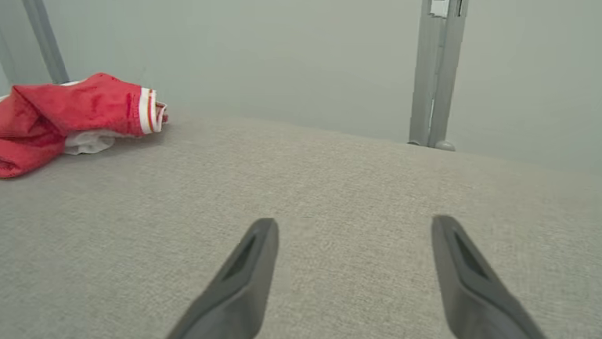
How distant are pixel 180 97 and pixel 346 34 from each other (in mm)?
431

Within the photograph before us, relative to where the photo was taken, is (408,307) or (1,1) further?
(1,1)

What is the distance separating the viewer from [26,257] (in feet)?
0.932

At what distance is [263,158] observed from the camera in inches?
15.69

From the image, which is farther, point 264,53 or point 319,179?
point 264,53

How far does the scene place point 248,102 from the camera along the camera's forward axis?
0.847 meters

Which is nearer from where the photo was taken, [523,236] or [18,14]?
[523,236]

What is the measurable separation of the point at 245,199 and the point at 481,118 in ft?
1.648

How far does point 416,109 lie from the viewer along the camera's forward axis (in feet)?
2.291

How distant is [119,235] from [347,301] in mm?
181

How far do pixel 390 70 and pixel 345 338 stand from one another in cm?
56.8

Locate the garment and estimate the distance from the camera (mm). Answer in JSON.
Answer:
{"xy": [44, 124], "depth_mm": 396}

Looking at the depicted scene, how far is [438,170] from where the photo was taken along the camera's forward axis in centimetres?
36.9

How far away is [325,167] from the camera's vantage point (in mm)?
378

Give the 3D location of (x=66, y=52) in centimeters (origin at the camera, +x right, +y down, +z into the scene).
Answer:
(-57.9, -29.0, 102.5)

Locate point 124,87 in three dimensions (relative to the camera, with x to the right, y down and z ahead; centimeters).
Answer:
(-19.4, -9.0, 45.1)

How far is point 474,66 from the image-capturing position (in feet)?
2.059

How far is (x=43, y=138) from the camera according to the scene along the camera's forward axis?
15.69 inches
